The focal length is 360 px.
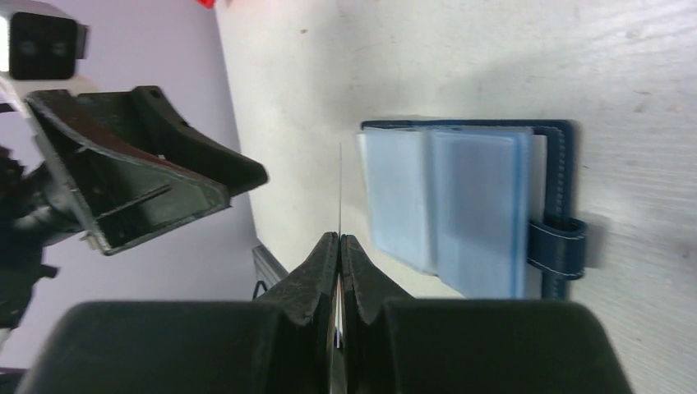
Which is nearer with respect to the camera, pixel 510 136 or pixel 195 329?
pixel 195 329

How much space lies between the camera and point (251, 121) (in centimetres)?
60.5

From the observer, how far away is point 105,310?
0.033 m

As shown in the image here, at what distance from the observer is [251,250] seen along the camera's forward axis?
829 mm

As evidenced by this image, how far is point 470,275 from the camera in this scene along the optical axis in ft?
0.654

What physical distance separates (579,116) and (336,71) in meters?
0.210

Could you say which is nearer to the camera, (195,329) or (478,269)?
(195,329)

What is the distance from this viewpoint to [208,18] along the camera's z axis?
2.261 ft

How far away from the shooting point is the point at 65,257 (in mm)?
657

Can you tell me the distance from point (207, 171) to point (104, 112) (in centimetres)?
7.7

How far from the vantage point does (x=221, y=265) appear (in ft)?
2.628

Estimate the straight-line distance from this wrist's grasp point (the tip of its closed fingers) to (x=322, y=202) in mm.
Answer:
254

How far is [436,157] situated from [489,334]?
0.607ft

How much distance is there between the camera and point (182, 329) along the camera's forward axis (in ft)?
0.105

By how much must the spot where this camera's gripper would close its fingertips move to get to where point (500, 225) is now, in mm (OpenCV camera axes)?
(77, -4, 21)

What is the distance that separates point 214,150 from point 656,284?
24.5cm

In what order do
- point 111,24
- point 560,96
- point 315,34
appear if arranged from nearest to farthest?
point 560,96, point 315,34, point 111,24

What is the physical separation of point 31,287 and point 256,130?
370 millimetres

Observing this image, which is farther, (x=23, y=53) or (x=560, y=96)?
(x=23, y=53)

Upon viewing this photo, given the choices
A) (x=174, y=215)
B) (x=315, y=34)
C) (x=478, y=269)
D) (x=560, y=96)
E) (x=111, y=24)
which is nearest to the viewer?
(x=560, y=96)

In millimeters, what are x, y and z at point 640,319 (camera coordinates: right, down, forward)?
(115, 48, 137)

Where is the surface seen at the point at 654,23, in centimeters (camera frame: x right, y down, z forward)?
(10.0, -5.6, 11.5)

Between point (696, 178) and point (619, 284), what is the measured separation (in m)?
0.050

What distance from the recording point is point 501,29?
0.533 feet

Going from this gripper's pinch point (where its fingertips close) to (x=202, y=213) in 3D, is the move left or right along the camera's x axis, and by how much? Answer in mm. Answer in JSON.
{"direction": "left", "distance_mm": 80}

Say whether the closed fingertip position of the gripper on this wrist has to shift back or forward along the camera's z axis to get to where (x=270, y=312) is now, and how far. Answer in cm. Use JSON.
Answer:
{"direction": "back", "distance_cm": 11.6}

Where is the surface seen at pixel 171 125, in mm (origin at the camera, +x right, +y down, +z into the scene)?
(-124, -51, 253)
